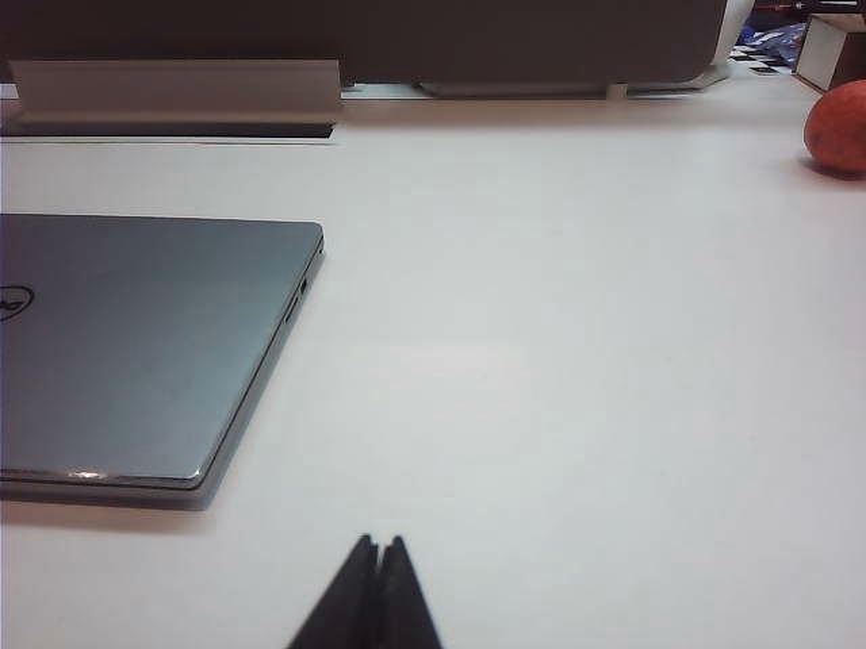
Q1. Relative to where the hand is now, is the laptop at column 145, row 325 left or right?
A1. The laptop at column 145, row 325 is positioned to the gripper's left.

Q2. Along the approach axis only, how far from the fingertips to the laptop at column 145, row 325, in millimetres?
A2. Looking down the gripper's axis, the fingertips are behind the laptop at column 145, row 325 by 216mm.

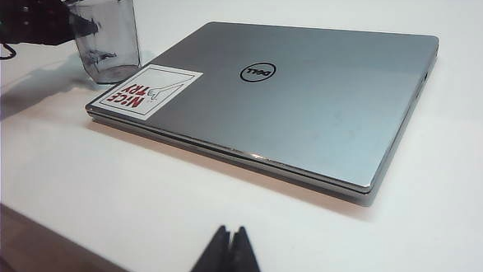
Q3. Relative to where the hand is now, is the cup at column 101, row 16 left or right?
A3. The cup at column 101, row 16 is positioned to the gripper's left.

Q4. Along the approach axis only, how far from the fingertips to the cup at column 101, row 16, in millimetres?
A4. Looking down the gripper's axis, the fingertips are behind the cup at column 101, row 16 by 369mm.

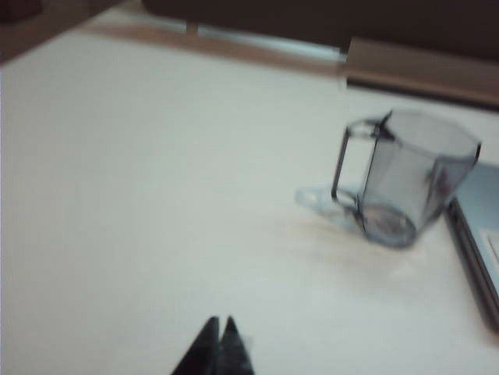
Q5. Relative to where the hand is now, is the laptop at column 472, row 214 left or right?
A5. The laptop at column 472, row 214 is positioned to the gripper's right.

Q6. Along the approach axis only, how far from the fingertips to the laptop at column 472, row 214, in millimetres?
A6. Looking down the gripper's axis, the fingertips are behind the laptop at column 472, row 214 by 233mm.

